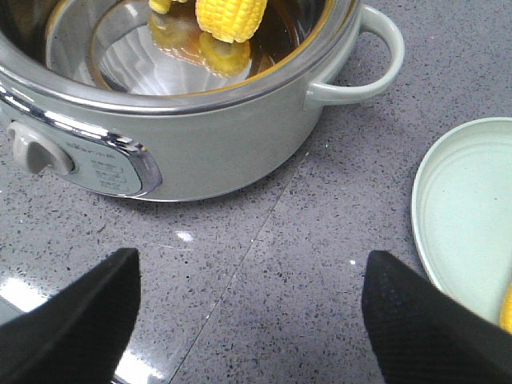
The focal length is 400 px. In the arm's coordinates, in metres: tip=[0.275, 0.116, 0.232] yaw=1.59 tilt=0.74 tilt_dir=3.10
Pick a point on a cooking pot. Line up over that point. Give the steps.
Cooking pot: at (118, 139)
Going straight down, the gripper lands at: (237, 310)
Error right in the picture ≈ -0.067 m
Error up in the picture ≈ 0.076 m
Picture right, in the arm's axes = (cos(yaw), sin(yaw)) = (cos(1.59), sin(1.59)) = (-0.019, 1.000)
Picture up, in the arm's axes = (-sin(yaw), cos(yaw)) = (-1.000, -0.019)
Move = error right × picture right + error up × picture up = -0.067 × (-0.019, 1.000) + 0.076 × (-1.000, -0.019) = (-0.075, -0.068) m
New position = tip + move = (0.275, 0.116) + (-0.075, -0.068) = (0.200, 0.048) m
Length of the move = √((-0.075)² + (-0.068)²) = 0.101 m
Lined up before the move (within 0.02 m)? 0.101 ≥ 0.02, so no
